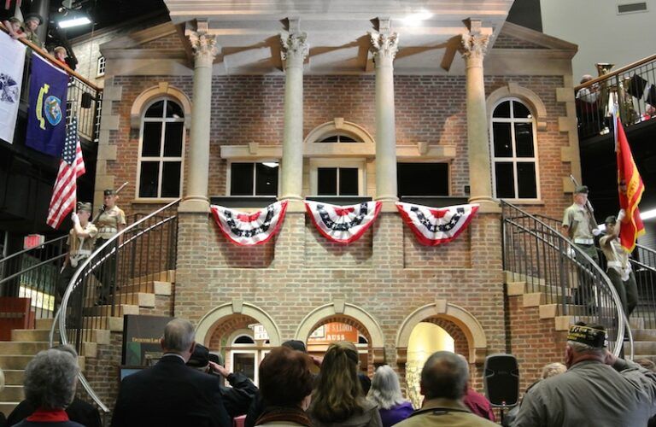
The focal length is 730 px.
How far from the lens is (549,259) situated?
11.9 m

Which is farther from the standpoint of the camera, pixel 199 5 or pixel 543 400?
pixel 199 5

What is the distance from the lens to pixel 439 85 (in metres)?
14.8

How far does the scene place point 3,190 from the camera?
13266 mm

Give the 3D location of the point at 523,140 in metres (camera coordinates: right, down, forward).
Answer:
(3.96, -1.48, 14.87)

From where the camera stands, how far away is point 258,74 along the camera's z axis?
14.9m

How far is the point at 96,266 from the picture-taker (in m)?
10.6

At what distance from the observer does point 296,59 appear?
512 inches

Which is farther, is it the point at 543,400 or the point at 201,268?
the point at 201,268

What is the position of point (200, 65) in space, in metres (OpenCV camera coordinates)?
(-2.28, -2.64, 13.07)

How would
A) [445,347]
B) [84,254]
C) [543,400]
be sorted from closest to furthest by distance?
[543,400], [84,254], [445,347]

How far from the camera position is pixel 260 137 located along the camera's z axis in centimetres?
1462

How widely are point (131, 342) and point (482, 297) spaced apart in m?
5.73

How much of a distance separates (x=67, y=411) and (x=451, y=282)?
8293mm

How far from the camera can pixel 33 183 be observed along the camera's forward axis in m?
14.2

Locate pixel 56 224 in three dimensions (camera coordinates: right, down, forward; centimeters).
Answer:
(-425, 17, 1149)

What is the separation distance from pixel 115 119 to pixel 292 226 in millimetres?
5065

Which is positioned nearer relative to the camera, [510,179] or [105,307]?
[105,307]

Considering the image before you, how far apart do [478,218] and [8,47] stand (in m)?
8.33

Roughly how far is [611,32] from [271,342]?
11.8m

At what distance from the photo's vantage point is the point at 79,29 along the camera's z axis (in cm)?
2248

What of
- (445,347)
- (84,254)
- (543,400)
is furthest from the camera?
(445,347)

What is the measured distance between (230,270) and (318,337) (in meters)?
3.11
